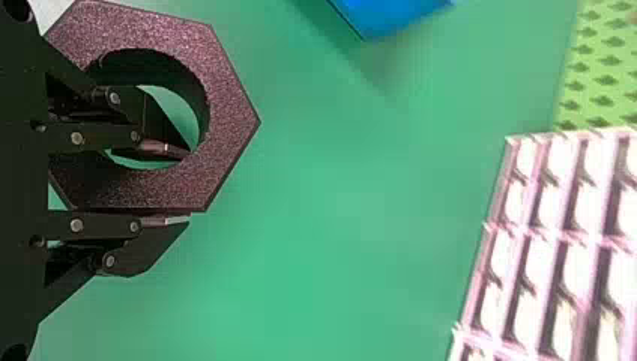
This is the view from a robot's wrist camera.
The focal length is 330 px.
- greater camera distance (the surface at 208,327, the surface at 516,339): the surface at 516,339
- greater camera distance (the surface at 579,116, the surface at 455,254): the surface at 579,116
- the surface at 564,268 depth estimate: 40.7 centimetres
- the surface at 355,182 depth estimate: 34.2 centimetres
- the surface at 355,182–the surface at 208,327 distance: 19.1 centimetres
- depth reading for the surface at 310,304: 31.1 centimetres
